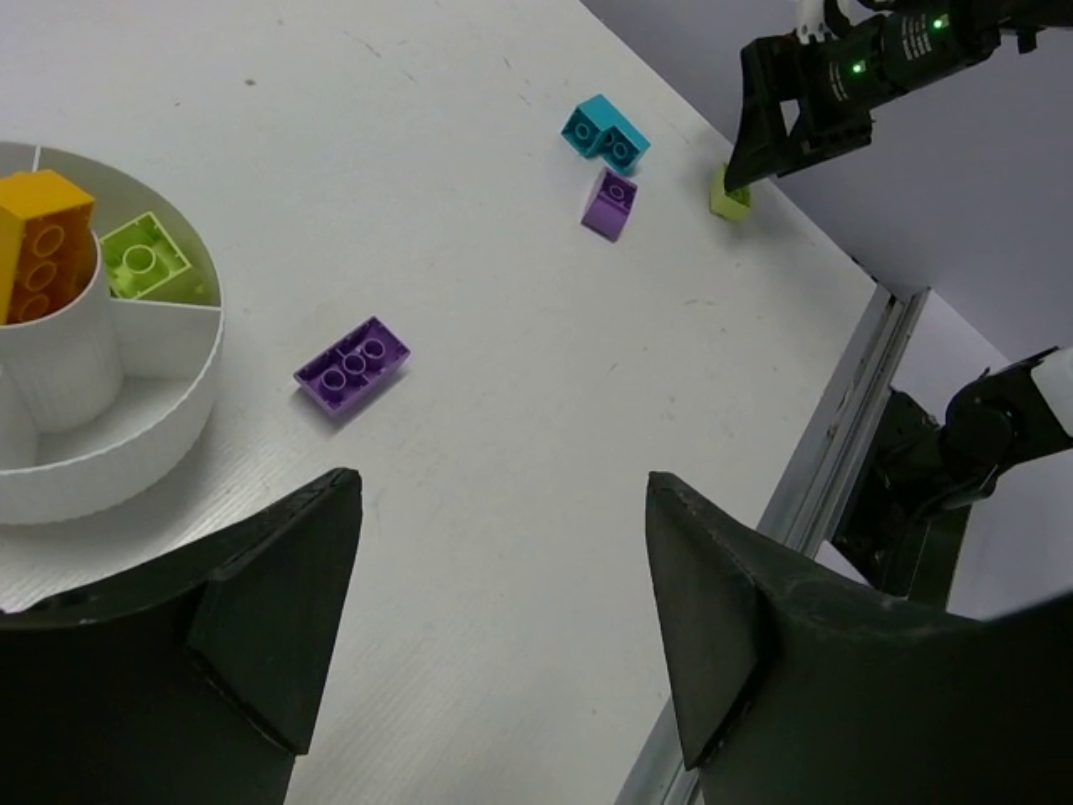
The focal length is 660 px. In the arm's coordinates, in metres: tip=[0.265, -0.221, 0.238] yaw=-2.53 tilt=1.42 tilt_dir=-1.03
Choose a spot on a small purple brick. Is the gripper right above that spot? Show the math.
Small purple brick: pixel (366, 356)
Where the gripper would land: (330, 647)
Error right in the image ≈ -0.008 m (measured parallel to the ground, though from here the point appears right of the landing spot)
Error up in the image ≈ 0.157 m
Image right, in the arm's axes = (cos(yaw), sin(yaw)) = (cos(-2.53), sin(-2.53)) = (-0.819, -0.574)
Image up, in the arm's axes = (-sin(yaw), cos(yaw)) = (0.574, -0.819)
Move = error right × image right + error up × image up = -0.008 × (-0.819, -0.574) + 0.157 × (0.574, -0.819) = (0.097, -0.124) m
Target = tip + move = (0.265, -0.221) + (0.097, -0.124) = (0.362, -0.345) m
Distance to move = √(0.097² + (-0.124)²) = 0.157 m
Lined up (within 0.02 m)? 0.157 ≥ 0.02, so no
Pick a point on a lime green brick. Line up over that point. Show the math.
Lime green brick: pixel (151, 269)
Where the gripper would land: (330, 647)
Error right in the image ≈ -0.112 m
Error up in the image ≈ 0.131 m
Image right, in the arm's axes = (cos(yaw), sin(yaw)) = (cos(-2.53), sin(-2.53)) = (-0.819, -0.574)
Image up, in the arm's axes = (-sin(yaw), cos(yaw)) = (0.574, -0.819)
Move = error right × image right + error up × image up = -0.112 × (-0.819, -0.574) + 0.131 × (0.574, -0.819) = (0.167, -0.043) m
Target = tip + move = (0.265, -0.221) + (0.167, -0.043) = (0.432, -0.264) m
Distance to move = √(0.167² + (-0.043)²) = 0.172 m
Already lined up (within 0.02 m)? 0.172 ≥ 0.02, so no
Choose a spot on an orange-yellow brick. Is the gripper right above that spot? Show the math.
Orange-yellow brick: pixel (46, 242)
Where the gripper would land: (330, 647)
Error right in the image ≈ -0.137 m
Error up in the image ≈ 0.103 m
Image right, in the arm's axes = (cos(yaw), sin(yaw)) = (cos(-2.53), sin(-2.53)) = (-0.819, -0.574)
Image up, in the arm's axes = (-sin(yaw), cos(yaw)) = (0.574, -0.819)
Move = error right × image right + error up × image up = -0.137 × (-0.819, -0.574) + 0.103 × (0.574, -0.819) = (0.171, -0.006) m
Target = tip + move = (0.265, -0.221) + (0.171, -0.006) = (0.436, -0.227) m
Distance to move = √(0.171² + (-0.006)²) = 0.171 m
Lined up (within 0.02 m)? 0.171 ≥ 0.02, so no
